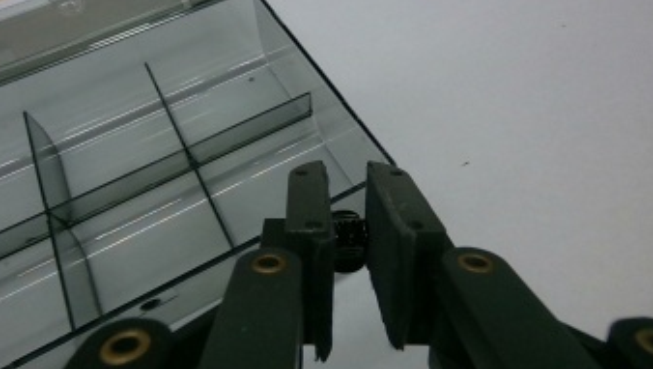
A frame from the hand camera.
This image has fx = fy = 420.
| point x=0, y=74/point x=298, y=6 closer to camera | Point x=0, y=74. |
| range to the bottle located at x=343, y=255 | Not visible. |
| point x=340, y=290 range from camera | 170 mm. |
